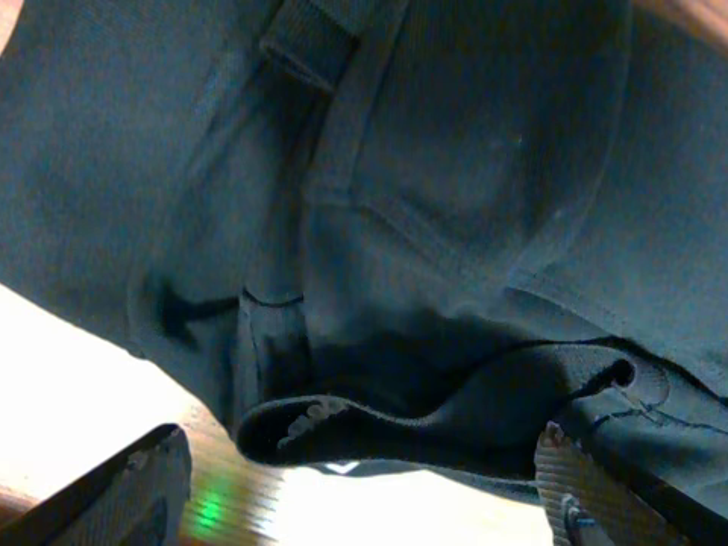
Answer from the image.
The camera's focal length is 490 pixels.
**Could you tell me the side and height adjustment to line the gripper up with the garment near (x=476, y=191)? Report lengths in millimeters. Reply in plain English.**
Shift 37 millimetres right and 26 millimetres up.

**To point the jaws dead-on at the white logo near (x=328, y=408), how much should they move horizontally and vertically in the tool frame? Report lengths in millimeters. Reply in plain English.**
It's 13 millimetres left and 57 millimetres down.

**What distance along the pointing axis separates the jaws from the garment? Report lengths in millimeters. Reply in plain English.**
About 83 millimetres.

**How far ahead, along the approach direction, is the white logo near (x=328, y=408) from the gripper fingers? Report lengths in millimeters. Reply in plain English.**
75 millimetres more.

